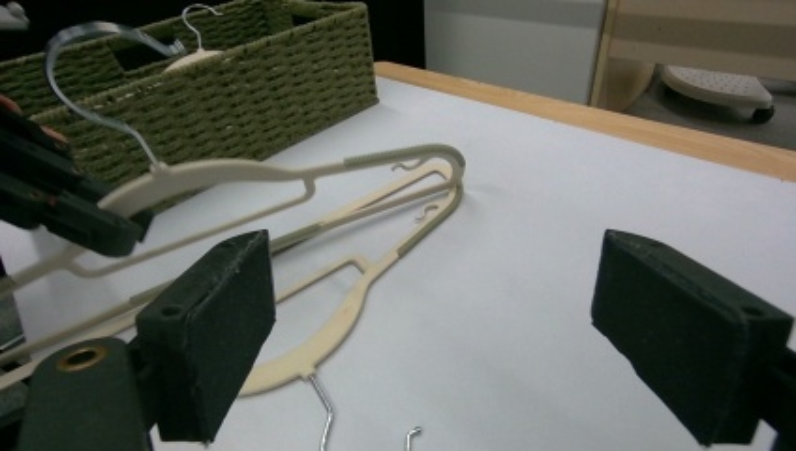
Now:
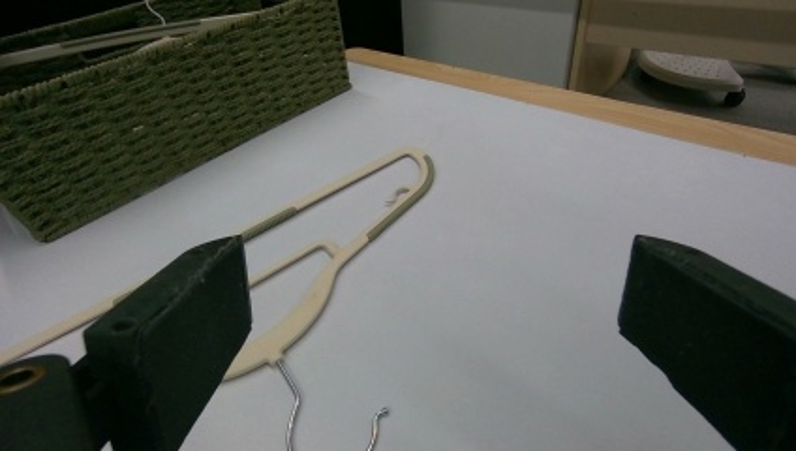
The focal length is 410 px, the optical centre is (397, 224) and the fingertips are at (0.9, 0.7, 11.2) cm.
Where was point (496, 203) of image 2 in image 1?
[525, 222]
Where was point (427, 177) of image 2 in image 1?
[455, 194]
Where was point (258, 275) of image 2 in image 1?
[288, 288]
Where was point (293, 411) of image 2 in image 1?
[326, 426]
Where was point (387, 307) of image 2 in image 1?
[418, 324]
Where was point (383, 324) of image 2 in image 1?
[414, 341]
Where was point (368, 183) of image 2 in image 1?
[398, 198]
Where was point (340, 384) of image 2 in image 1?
[372, 400]
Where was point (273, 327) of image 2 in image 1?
[305, 341]
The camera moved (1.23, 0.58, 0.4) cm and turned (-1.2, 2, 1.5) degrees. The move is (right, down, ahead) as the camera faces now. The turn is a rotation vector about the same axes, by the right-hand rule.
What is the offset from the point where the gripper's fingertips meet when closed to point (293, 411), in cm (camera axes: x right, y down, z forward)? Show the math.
Match in image 1: (326, 426)
Lens distortion: small
Corrected for the turn = (326, 426) rotated by (1.2, -2, -1.5) degrees = (317, 419)
Disparity in x = 317 − 293 = 24 px
Pixels from centre = 317 − 397 = -80 px
Depth = (focal length × move right − pixels from centre × move ahead) / disparity = (410 × 1.23 − (-80) × 0.4) / 24 = (504.3 − (-32)) / 24 = 536.3 / 24 = 22.3 cm
Right of the camera = (x − centre x) × depth / focal length = (293 − 397) × 22.3 / 410 = -5.7 cm
Down from the camera = (y − centre y) × depth / focal length = (411 − 224) × 22.3 / 410 = 10.2 cm
Offset = (right, down, depth) − fingertips = (-5.7, 10.2, 22.3) − (0.9, 0.7, 11.2) = (-6.6, 9.5, 11.1) cm
Is that point where the fingertips would close? no
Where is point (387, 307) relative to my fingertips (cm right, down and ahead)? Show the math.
Match in image 1: (418, 324)
Lens distortion: small
Corrected for the turn = (418, 324) rotated by (1.2, -2, -1.5) degrees = (406, 314)
Disparity in x = 406 − 387 = 19 px
Pixels from centre = 406 − 397 = 9 px
Depth = (focal length × move right − pixels from centre × move ahead) / disparity = (410 × 1.23 − 9 × 0.4) / 19 = (504.3 − 3.6) / 19 = 500.7 / 19 = 26.4 cm
Right of the camera = (x − centre x) × depth / focal length = (387 − 397) × 26.4 / 410 = -0.6 cm
Down from the camera = (y − centre y) × depth / focal length = (307 − 224) × 26.4 / 410 = 5.3 cm
Offset = (right, down, depth) − fingertips = (-0.6, 5.3, 26.4) − (0.9, 0.7, 11.2) = (-1.5, 4.6, 15.2) cm
Is that point where the fingertips would close? no
